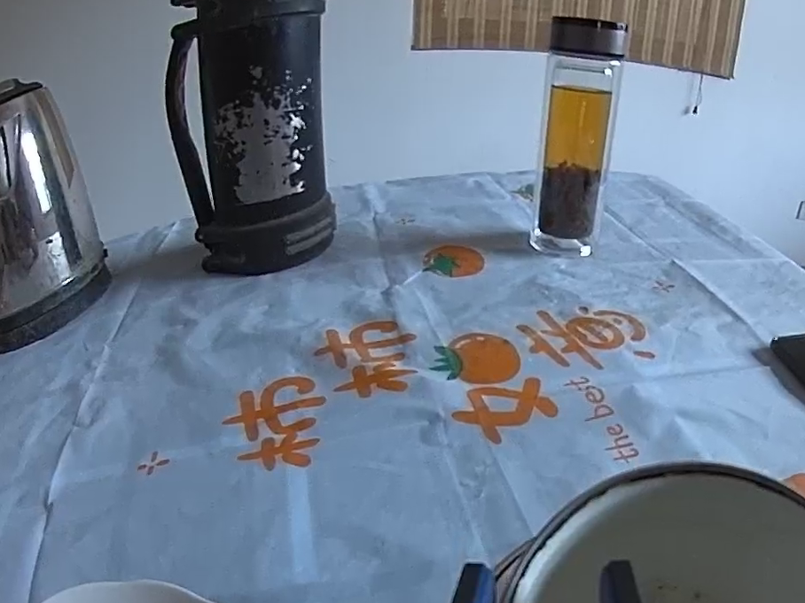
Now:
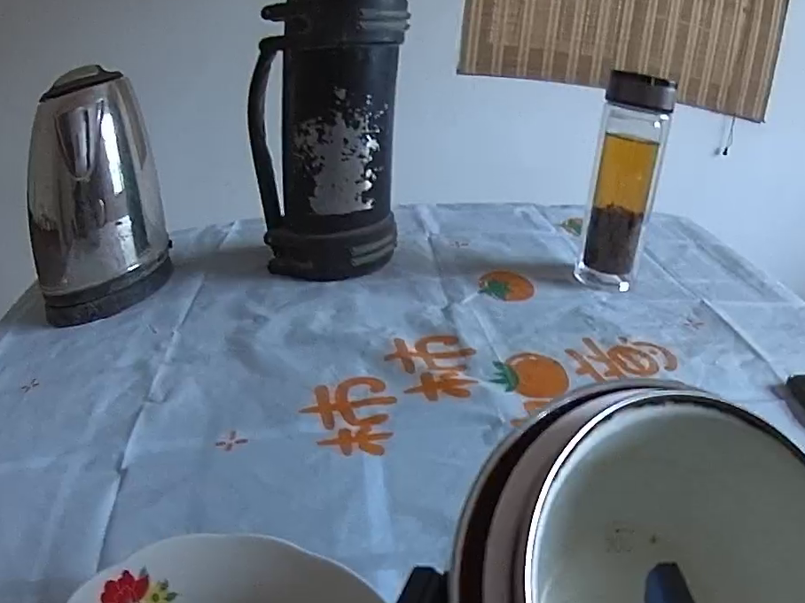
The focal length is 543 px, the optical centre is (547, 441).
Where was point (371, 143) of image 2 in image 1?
[296, 121]
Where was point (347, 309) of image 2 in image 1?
[280, 303]
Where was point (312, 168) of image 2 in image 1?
[234, 155]
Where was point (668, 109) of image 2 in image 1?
[619, 54]
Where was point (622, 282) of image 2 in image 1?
[583, 246]
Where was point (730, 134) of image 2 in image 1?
[699, 91]
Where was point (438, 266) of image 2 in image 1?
[381, 247]
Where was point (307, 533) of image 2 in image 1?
[225, 565]
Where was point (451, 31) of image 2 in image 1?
[403, 7]
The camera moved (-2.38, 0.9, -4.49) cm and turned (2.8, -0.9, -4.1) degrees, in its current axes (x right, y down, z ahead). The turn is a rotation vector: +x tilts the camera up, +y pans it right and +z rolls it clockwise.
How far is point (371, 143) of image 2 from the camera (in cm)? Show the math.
Same point in image 1: (296, 121)
Lens distortion: too large to triangulate
Depth ≈ 40.5 cm
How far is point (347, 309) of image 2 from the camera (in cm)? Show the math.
Same point in image 1: (280, 303)
Lens distortion: too large to triangulate
Depth ≈ 42.3 cm
